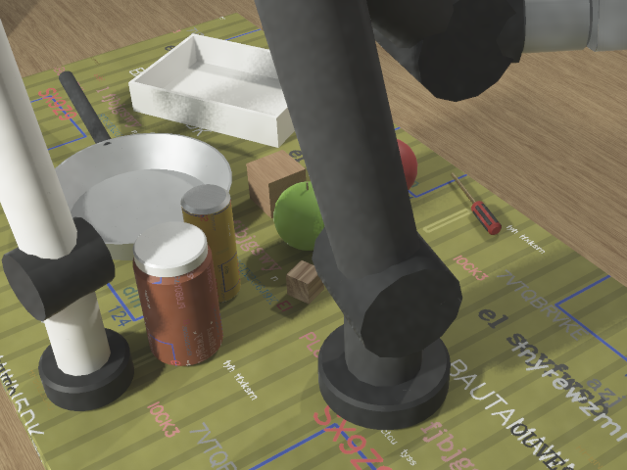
(1) camera to the pan @ x=132, y=177 distance pls
(in centimeters) Format: JSON
Solution: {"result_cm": 123.2}
(2) Which one is closer up, the cube @ x=272, y=178 or the tray @ x=217, y=81? Format: JSON
Solution: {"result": "cube"}
(3) Checking: how far is the screwdriver @ x=481, y=211 from my camera right now (centimeters)? Format: JSON
Solution: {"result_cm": 112.2}
